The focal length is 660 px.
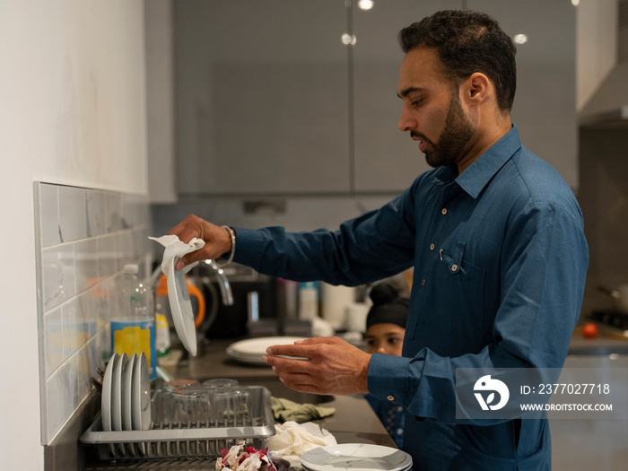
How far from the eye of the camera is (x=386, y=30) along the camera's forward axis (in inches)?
98.3

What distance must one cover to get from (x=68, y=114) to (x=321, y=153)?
1386 mm

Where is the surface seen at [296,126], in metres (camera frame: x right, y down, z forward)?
(-0.07, -0.42, 2.49)

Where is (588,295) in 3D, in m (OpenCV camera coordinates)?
(1.24, 0.27, 2.97)

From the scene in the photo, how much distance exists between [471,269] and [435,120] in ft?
0.94

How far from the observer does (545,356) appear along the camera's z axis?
3.11 ft

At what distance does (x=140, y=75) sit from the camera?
2291mm

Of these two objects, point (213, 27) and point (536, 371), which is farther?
point (213, 27)

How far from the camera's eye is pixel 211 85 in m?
2.45

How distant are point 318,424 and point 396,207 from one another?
519 millimetres

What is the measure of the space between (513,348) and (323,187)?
5.35ft

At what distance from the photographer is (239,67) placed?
2461 millimetres

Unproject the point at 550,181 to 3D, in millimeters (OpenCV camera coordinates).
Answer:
(385, -88, 1067)

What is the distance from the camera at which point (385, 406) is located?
6.07 ft

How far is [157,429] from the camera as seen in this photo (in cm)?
123

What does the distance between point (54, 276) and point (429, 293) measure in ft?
2.12

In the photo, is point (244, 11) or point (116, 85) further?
point (244, 11)

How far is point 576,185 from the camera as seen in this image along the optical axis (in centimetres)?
255

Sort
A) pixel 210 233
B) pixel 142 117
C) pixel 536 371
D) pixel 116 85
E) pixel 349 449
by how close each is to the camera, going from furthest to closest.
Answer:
pixel 142 117
pixel 116 85
pixel 210 233
pixel 349 449
pixel 536 371

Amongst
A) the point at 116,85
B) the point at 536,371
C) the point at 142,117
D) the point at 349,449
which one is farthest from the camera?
the point at 142,117

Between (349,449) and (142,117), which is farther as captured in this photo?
(142,117)

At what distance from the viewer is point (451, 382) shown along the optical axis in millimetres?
964

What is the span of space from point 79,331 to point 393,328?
0.91 m
